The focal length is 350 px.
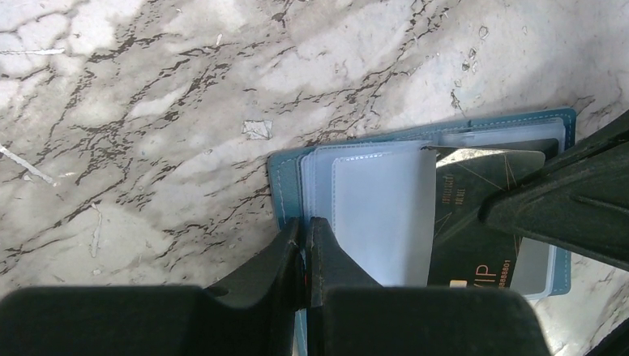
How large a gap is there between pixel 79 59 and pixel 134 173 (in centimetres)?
4.1

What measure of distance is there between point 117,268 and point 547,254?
19.9 cm

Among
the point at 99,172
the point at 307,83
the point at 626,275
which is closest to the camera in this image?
the point at 99,172

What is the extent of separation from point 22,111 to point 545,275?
0.235m

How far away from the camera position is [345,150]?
0.148 metres

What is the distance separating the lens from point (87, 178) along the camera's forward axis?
12.2cm

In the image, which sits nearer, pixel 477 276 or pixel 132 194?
pixel 132 194

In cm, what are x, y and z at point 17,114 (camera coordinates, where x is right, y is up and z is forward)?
(-9.3, 2.0, 11.1)

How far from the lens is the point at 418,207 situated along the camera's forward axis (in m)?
0.161

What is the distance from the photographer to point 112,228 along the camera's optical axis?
0.421ft

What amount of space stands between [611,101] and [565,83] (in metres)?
0.049

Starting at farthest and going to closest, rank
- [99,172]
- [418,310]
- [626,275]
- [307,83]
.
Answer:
1. [626,275]
2. [307,83]
3. [99,172]
4. [418,310]

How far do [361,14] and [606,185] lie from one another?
0.123m

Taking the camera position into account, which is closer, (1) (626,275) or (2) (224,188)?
(2) (224,188)

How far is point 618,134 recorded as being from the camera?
142 millimetres

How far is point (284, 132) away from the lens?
0.144 meters

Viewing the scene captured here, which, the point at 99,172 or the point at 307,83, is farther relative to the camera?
the point at 307,83

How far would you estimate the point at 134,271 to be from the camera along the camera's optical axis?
13.4 cm

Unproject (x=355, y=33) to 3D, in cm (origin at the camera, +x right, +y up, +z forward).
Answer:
(1.7, 6.0, 14.6)

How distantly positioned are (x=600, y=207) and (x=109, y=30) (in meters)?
0.198

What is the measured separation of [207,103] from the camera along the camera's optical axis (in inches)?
5.16

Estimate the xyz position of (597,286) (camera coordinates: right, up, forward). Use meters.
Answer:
(0.218, -0.083, 0.261)

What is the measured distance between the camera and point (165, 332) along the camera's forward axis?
0.102 feet
